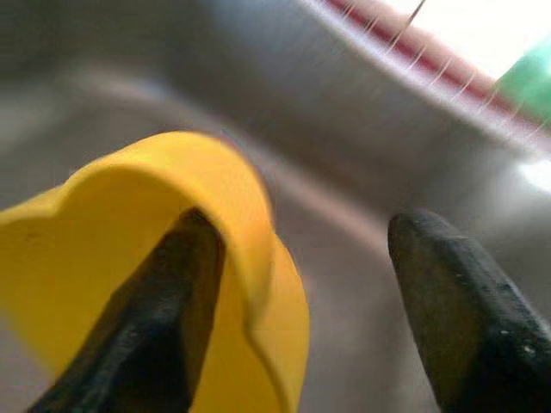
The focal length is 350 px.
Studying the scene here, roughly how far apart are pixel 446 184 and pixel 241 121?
17.6 centimetres

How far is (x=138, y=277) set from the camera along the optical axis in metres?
0.06

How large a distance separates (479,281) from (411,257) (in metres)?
0.02

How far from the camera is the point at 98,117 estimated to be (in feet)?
0.93

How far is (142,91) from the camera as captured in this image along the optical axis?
11.63 inches

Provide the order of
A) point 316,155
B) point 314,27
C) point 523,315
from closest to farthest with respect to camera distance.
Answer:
point 523,315 < point 314,27 < point 316,155

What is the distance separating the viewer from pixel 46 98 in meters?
0.27

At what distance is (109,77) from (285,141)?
6.23 inches

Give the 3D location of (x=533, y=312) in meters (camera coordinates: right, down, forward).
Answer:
(0.045, 0.019, 0.058)

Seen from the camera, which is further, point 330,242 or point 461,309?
point 330,242

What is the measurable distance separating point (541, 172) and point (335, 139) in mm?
149

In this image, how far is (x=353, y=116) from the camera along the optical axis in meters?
0.27

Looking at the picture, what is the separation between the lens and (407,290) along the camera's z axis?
8.8 centimetres

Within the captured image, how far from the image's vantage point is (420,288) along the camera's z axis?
3.15 inches

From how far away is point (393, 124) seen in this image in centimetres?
25.7

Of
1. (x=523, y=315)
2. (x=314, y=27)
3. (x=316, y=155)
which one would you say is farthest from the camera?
(x=316, y=155)

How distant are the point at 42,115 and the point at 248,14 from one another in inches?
6.90

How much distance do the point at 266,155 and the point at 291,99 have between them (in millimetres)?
56

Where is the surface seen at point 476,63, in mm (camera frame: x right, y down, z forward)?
(180, -122, 302)

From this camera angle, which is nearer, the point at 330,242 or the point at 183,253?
the point at 183,253

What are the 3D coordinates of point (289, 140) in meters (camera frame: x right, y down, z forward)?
(0.013, -0.052, 0.296)

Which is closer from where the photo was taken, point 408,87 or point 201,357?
point 201,357

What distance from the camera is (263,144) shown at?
11.99 inches
